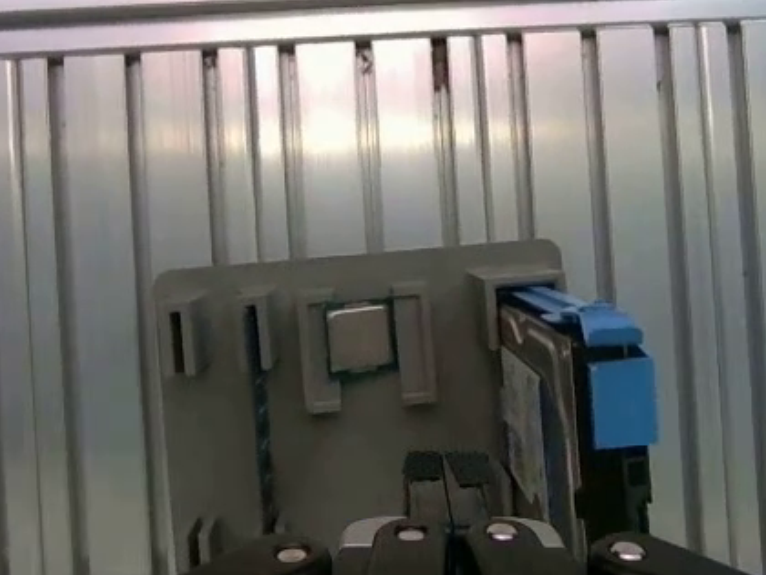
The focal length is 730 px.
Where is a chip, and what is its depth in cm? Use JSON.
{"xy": [360, 340], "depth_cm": 35.8}
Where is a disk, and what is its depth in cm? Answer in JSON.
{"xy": [546, 387], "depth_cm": 25.2}
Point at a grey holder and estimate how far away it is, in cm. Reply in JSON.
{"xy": [234, 462], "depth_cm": 36.2}
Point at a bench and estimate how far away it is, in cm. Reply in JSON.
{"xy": [37, 307], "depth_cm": 37.0}
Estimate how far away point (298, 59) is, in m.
0.378
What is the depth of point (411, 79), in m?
0.381
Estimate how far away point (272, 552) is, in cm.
10.8
